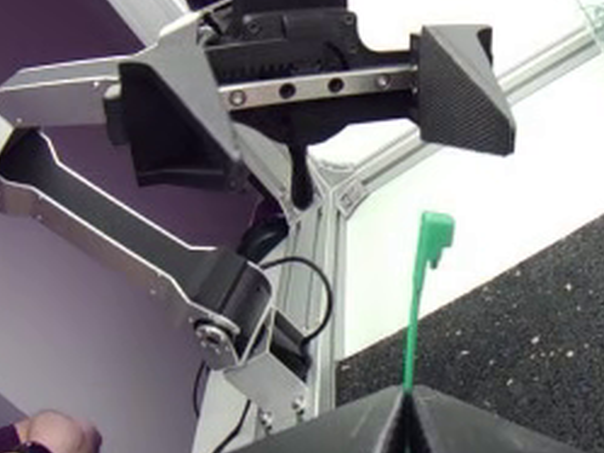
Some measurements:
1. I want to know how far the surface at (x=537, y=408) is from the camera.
33.4 centimeters.
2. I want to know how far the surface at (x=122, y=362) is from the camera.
163.9 centimeters.
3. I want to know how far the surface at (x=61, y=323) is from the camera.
152.1 centimeters.
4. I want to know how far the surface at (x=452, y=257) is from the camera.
55.6 centimeters.
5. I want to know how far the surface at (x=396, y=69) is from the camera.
21.5 centimeters.
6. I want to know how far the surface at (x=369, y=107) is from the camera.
22.2 centimeters.
